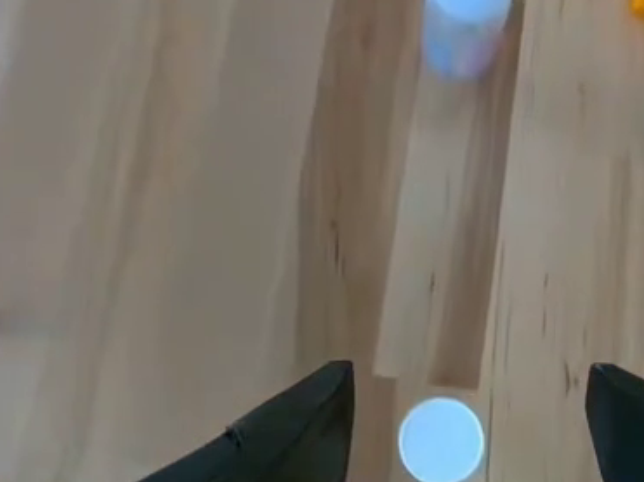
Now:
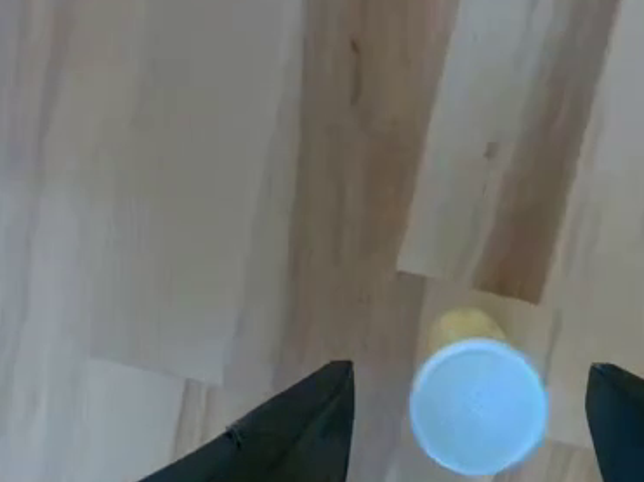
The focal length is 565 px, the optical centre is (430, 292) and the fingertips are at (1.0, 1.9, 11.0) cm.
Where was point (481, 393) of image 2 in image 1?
[446, 431]
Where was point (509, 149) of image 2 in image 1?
[444, 283]
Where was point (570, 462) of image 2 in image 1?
out of view
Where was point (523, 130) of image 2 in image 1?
[452, 269]
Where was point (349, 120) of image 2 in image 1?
[332, 273]
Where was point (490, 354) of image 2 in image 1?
[449, 407]
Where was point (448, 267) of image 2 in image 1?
[410, 370]
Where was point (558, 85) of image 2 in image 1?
[471, 237]
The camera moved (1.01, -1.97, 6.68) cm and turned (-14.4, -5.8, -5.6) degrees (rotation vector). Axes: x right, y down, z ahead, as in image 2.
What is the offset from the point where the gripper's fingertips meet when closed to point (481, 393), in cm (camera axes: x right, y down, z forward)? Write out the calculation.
In image 1: (446, 431)
Lens distortion: small
With the camera's turn undone = (446, 431) rotated by (14.4, 5.8, 5.6) degrees = (496, 290)
Shift in y = 290 - 393 = -103 px
Pixels from centre = 290 - 292 = -2 px
Depth = (focal length * move down - pixels from centre * move ahead) / shift = (565 * (-1.97) - (-2) * 6.68) / (-103) = (-1113.05 - (-13.36)) / (-103) = -1099.69 / (-103) = 10.7 cm
Right of the camera = (x - centre x) * depth / focal length = (481 - 430) * 10.7 / 565 = 1.0 cm
Down from the camera = (y - centre y) * depth / focal length = (393 - 292) * 10.7 / 565 = 1.9 cm
Offset = (right, down, depth) - fingertips = (1.0, 1.9, 10.7) - (1.0, 1.9, 11.0) = (0.0, 0.0, -0.3) cm
If I closed now, would that point be between the fingertips? yes
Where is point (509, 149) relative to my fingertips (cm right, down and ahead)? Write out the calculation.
In image 1: (444, 283)
Lens distortion: small
With the camera's turn undone = (444, 283) rotated by (14.4, 5.8, 5.6) degrees = (511, 141)
Shift in y = 141 - 149 = -8 px, too small to triangulate
Estimated depth ~ 16.5 cm
Right of the camera = (x - centre x) * depth / focal length = (509 - 430) * 16.5 / 565 = 2.3 cm
Down from the camera = (y - centre y) * depth / focal length = (149 - 292) * 16.5 / 565 = -4.2 cm
Offset = (right, down, depth) - fingertips = (2.3, -4.2, 16.5) - (1.0, 1.9, 11.0) = (1.3, -6.1, 5.5) cm
If I closed now, would that point be between the fingertips? no
